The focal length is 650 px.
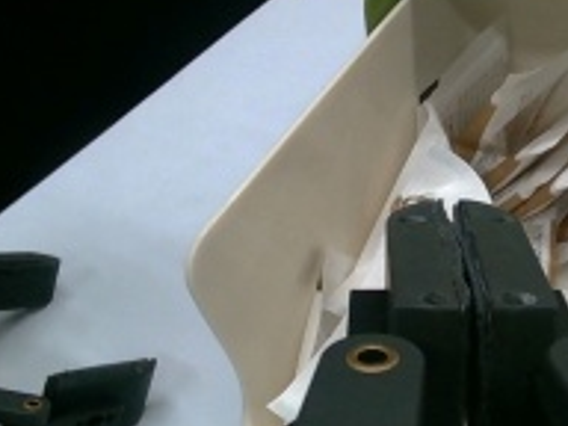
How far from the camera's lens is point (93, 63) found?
974mm

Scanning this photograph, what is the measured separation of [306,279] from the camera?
0.163m

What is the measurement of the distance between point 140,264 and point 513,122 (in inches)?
7.44

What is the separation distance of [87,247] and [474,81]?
0.684 feet

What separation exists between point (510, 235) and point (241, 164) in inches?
9.93

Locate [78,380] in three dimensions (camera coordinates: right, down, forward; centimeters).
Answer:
(-6.4, 5.3, 21.7)

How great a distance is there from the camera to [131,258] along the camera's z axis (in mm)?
309

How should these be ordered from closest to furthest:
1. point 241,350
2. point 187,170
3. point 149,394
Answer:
point 241,350 < point 149,394 < point 187,170

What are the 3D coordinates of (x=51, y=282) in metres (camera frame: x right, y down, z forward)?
(-0.099, 0.030, 0.300)

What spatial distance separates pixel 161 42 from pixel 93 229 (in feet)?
2.459

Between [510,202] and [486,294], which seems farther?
[510,202]

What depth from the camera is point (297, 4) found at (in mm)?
444

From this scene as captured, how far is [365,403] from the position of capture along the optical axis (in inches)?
2.49

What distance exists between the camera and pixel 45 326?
0.966 feet

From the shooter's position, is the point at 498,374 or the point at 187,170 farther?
the point at 187,170

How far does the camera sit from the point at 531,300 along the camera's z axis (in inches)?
2.90

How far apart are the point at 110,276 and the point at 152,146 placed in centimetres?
9.1

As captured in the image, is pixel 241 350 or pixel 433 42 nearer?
pixel 241 350

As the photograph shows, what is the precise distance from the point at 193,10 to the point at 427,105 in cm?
93.4

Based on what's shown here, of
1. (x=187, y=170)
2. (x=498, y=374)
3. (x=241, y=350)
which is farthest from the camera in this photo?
(x=187, y=170)

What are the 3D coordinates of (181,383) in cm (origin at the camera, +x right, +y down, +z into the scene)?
(-3.7, 6.4, 25.1)

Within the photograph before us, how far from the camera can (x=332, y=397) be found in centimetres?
6.4

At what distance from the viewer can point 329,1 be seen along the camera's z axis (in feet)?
1.434
